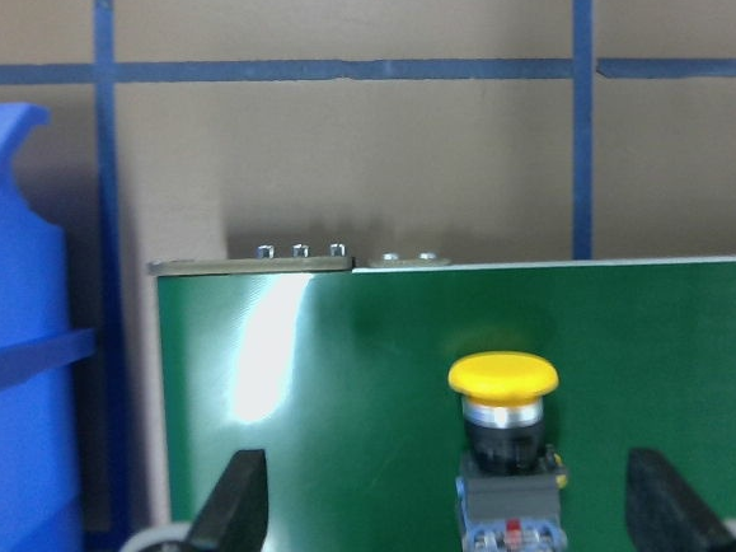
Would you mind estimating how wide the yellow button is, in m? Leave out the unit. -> 0.021
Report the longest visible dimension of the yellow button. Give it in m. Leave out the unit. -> 0.042
